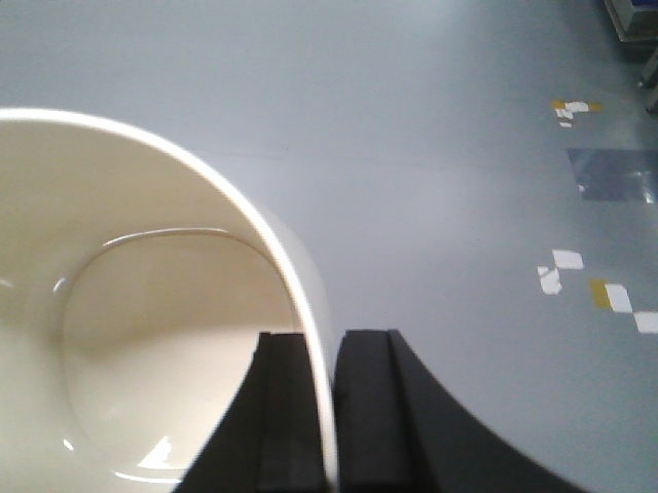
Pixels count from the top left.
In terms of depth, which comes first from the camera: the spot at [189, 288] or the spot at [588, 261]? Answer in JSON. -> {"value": "spot at [189, 288]"}
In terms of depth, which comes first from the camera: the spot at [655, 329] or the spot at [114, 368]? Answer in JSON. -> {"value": "spot at [114, 368]"}
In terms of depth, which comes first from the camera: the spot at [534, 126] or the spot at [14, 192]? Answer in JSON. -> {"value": "spot at [14, 192]"}
